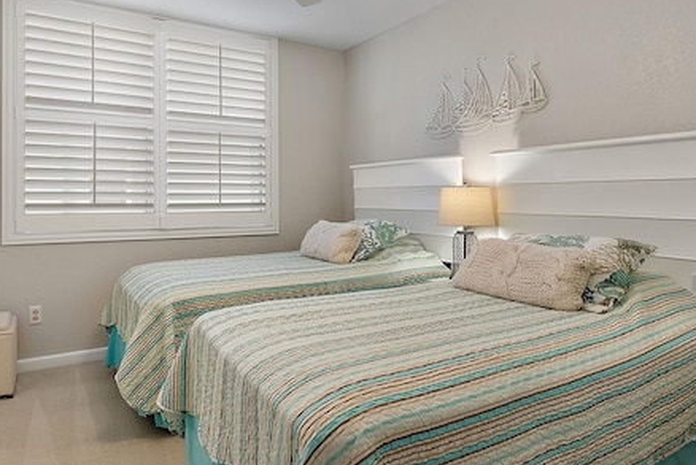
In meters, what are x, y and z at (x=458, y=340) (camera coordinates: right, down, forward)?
(0.35, 0.34, 1.60)

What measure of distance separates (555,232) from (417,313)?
125 centimetres

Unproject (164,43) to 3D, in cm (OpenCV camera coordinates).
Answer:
(-144, -148, 344)

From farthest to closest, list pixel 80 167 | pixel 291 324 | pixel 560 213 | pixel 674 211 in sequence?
1. pixel 80 167
2. pixel 560 213
3. pixel 674 211
4. pixel 291 324

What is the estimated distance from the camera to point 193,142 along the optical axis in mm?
3651

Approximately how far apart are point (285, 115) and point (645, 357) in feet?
10.7

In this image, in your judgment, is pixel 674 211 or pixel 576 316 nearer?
pixel 576 316

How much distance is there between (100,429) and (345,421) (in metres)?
1.94

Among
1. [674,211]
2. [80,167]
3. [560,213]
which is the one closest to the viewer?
[674,211]

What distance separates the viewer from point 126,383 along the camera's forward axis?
7.41ft

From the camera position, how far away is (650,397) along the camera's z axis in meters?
1.66

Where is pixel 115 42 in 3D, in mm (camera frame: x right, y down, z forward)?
(-1737, -1420, 3233)

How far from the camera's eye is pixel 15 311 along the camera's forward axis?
3.03m

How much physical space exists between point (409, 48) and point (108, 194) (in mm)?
2592

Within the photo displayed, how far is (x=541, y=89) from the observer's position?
2845 millimetres

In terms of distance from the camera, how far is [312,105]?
4.32 metres

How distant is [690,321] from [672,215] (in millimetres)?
564

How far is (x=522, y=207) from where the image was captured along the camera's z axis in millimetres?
2910

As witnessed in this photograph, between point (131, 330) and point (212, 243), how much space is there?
132cm

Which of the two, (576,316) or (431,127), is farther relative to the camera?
(431,127)

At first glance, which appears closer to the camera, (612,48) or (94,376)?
(612,48)

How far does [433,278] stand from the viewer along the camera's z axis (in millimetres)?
3189

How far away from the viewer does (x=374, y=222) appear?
3561 mm
